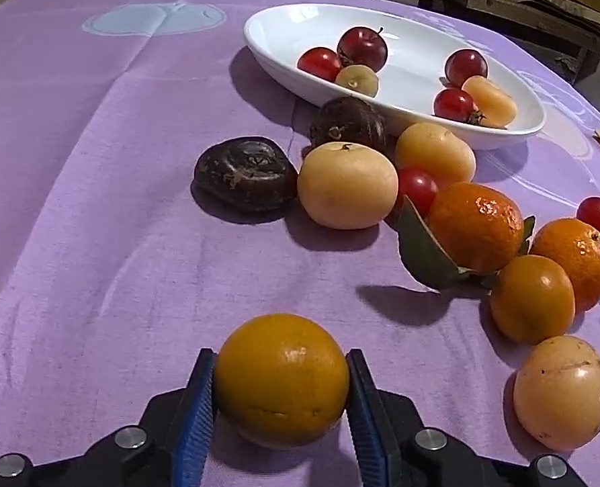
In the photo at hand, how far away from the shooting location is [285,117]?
26.0cm

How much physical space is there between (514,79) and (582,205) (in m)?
0.168

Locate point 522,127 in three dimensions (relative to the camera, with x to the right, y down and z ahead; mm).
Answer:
(173, -90, 279)

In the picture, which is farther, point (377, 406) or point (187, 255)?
point (187, 255)

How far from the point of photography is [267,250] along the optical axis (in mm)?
177

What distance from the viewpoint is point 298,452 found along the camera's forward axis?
0.388 feet

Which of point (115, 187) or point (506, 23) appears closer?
point (115, 187)

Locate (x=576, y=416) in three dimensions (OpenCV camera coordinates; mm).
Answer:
(98, 59, 111)

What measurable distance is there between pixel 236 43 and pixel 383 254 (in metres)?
0.272

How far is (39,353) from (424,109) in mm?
290

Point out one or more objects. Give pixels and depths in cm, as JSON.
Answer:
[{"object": "white dish", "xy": [280, 29], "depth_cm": 33.0}, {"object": "orange", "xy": [280, 379], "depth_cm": 9.6}, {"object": "counter", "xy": [45, 133], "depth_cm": 21.4}]

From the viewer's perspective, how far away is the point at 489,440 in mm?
128

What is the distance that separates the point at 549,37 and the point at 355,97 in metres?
1.604

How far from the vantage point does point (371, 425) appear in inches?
3.22

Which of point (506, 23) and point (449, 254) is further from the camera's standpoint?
point (506, 23)

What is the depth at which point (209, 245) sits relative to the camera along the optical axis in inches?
6.79

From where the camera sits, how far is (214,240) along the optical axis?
0.574ft

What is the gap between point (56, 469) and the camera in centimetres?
6.3
